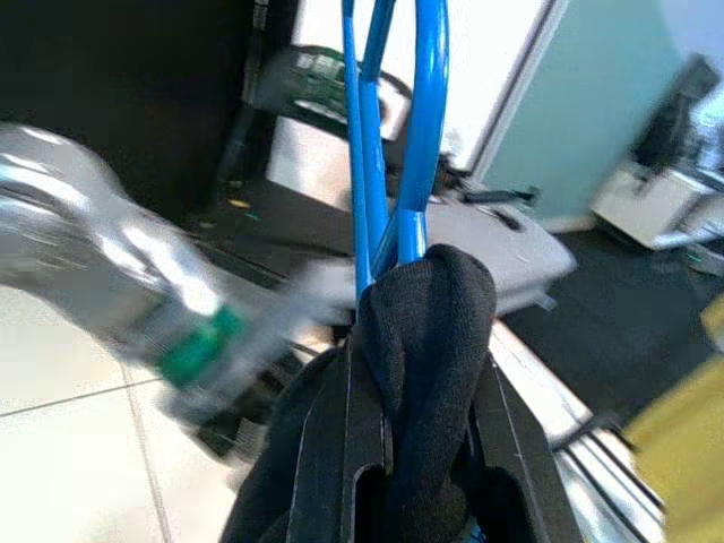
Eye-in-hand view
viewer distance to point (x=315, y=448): 6.8 centimetres
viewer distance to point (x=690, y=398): 84.6 centimetres
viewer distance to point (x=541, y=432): 7.1 centimetres
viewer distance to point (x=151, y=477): 83.5 centimetres
